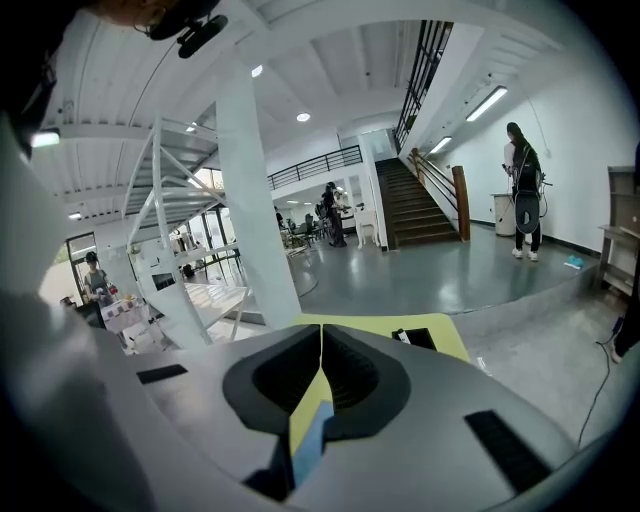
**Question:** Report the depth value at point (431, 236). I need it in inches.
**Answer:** 93.4 inches

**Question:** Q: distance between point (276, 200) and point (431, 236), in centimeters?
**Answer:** 556.0 centimeters

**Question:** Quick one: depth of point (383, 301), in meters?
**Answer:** 1.279 meters

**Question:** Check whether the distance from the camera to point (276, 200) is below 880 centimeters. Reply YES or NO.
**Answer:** YES

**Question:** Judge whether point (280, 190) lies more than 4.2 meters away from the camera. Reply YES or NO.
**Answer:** YES

